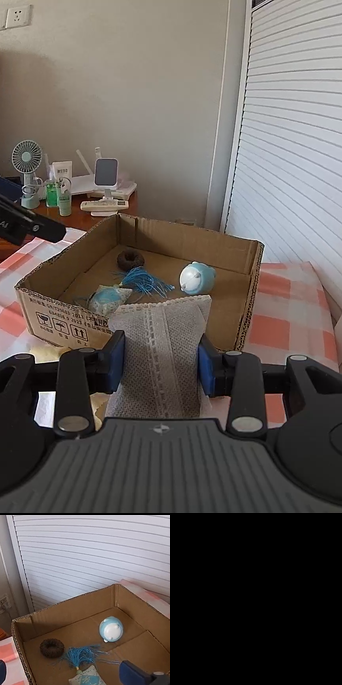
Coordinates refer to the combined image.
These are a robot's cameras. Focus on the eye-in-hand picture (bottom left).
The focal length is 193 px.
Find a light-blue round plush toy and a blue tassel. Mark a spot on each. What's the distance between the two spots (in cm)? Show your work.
Light-blue round plush toy: pixel (111, 629), depth ≈ 34.5 cm
Blue tassel: pixel (82, 656), depth ≈ 33.4 cm
Gap across the image ≈ 7.4 cm
Depth gap = 34.5 − 33.4 = 1.1 cm
Straight-line distance = √(gap across the image² + depth gap²) = √(7.4² + 1.1²) = 7.5 cm
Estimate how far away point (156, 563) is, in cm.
47.8
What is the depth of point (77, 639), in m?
0.39
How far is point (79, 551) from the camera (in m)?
0.65
